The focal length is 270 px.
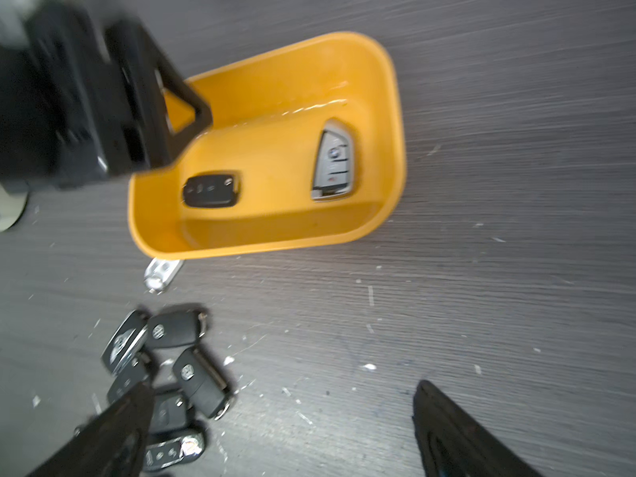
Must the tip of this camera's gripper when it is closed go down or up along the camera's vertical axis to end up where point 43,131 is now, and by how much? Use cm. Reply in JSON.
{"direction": "up", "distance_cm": 9.4}

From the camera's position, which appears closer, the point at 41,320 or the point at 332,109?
the point at 332,109

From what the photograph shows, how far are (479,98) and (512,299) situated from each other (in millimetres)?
163

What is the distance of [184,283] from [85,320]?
0.521 feet

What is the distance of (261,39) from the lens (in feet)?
1.052

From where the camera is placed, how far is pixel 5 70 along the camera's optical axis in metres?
0.094

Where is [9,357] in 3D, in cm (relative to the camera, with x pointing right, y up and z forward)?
(-44.1, -15.9, 33.6)

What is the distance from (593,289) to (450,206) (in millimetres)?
108

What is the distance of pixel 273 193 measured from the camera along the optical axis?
0.278 metres

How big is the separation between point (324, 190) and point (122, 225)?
0.898ft

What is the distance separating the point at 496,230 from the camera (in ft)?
0.768

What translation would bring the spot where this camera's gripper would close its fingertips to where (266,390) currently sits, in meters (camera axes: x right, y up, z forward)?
(-0.042, -0.086, 0.160)

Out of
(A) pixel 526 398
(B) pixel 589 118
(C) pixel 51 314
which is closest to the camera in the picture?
(A) pixel 526 398

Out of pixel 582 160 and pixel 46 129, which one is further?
pixel 582 160

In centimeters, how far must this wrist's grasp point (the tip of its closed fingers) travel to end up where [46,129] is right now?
14.3

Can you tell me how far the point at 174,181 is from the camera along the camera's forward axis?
284 mm

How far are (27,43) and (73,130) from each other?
38 millimetres

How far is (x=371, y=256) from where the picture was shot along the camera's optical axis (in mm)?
251

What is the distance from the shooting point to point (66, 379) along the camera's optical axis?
1.015 feet

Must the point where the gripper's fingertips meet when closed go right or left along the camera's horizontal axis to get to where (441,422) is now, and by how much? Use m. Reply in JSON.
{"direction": "right", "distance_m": 0.045}

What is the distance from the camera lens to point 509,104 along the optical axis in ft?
0.813

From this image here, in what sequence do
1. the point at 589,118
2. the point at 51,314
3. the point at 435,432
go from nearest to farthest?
the point at 435,432 → the point at 589,118 → the point at 51,314

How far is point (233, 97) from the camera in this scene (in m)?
0.264

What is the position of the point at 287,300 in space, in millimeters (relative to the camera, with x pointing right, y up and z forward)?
(-32, -57, 263)

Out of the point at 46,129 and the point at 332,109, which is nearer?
the point at 46,129

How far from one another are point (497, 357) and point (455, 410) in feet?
0.577

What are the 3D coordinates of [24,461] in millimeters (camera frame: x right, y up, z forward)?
(-379, -269, 305)
